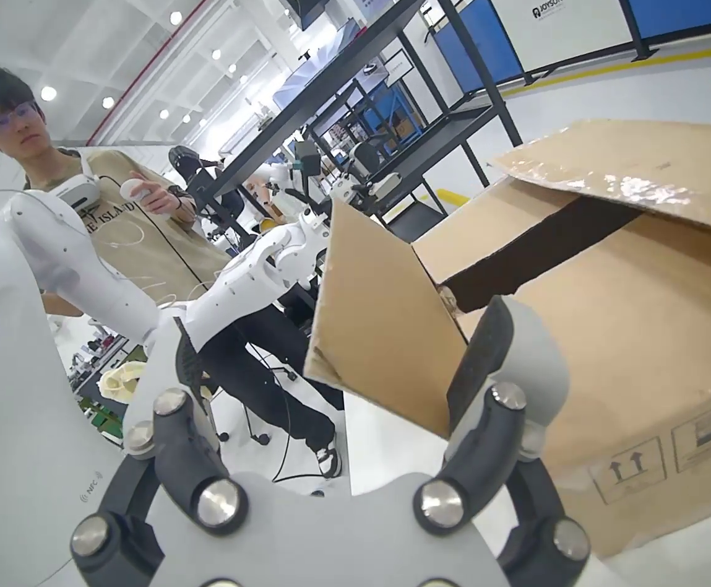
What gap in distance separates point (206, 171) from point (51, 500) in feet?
4.791

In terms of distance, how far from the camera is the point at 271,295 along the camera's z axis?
1.808ft

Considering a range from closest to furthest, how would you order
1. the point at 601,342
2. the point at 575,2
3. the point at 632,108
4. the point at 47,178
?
the point at 601,342 → the point at 47,178 → the point at 632,108 → the point at 575,2

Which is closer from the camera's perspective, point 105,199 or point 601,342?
point 601,342

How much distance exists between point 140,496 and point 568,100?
120.25 inches

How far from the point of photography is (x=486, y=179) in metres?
1.248

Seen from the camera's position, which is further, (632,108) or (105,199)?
(632,108)

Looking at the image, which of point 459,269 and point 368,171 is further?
point 368,171

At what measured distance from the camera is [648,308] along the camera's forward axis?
5.85 inches

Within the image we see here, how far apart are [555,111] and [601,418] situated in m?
2.845

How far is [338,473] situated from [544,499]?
1279 mm

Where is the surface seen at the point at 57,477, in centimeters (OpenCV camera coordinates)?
(-33.0, 20.4, 29.9)

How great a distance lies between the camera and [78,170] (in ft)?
2.509

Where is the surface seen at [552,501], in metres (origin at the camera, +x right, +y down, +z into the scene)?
(0.049, 0.053, 0.075)

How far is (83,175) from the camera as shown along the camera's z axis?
2.388 ft

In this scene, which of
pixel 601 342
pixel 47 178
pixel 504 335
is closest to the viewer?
pixel 504 335

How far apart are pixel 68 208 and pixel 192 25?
572.6 cm

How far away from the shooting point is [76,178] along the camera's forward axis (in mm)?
713

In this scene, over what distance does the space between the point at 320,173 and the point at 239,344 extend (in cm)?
72.7

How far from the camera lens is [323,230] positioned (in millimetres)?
539

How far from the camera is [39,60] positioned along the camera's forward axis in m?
3.023

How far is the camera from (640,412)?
0.123m

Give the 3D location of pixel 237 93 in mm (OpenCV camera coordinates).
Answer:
(-2104, -3482, 5021)
